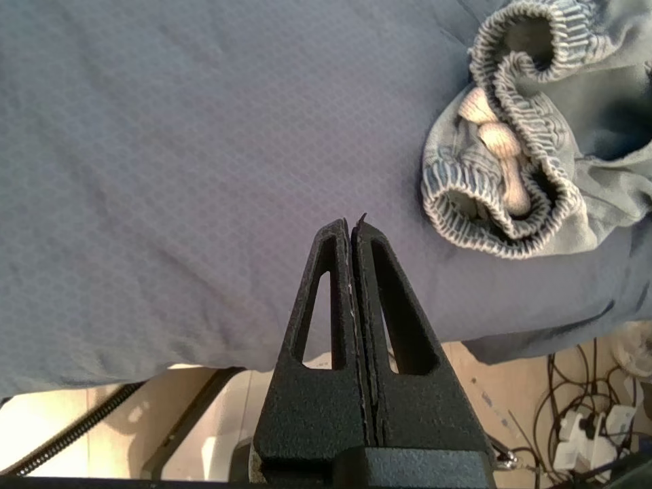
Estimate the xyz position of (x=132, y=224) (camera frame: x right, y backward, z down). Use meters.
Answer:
(-0.109, -0.244, -0.011)

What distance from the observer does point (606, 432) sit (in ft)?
4.01

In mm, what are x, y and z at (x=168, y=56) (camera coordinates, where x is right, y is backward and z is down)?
(-92, -256, -110)

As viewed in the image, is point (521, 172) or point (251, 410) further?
point (251, 410)

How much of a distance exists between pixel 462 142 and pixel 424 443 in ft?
1.02

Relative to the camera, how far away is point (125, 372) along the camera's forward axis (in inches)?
11.71

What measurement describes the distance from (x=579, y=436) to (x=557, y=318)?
0.93 m

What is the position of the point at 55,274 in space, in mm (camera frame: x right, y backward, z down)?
(-146, -233, 16)

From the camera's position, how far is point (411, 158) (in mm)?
345

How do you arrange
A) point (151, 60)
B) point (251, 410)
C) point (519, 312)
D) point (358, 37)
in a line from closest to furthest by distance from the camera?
point (151, 60), point (358, 37), point (519, 312), point (251, 410)

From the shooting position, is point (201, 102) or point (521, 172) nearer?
point (201, 102)

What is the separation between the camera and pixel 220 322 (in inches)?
11.55

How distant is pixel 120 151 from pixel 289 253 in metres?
0.12

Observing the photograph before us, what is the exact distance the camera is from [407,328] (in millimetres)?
101

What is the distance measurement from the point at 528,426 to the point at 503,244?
3.362ft

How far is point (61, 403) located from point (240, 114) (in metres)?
0.64

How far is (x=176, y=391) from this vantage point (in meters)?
0.77

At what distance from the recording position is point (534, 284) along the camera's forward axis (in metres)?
0.42

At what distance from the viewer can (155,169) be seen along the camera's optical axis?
0.816 feet

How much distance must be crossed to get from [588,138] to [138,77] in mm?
352

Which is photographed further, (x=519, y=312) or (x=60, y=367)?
(x=519, y=312)

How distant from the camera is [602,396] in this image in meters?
1.27

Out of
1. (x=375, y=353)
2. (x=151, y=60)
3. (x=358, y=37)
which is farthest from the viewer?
(x=358, y=37)
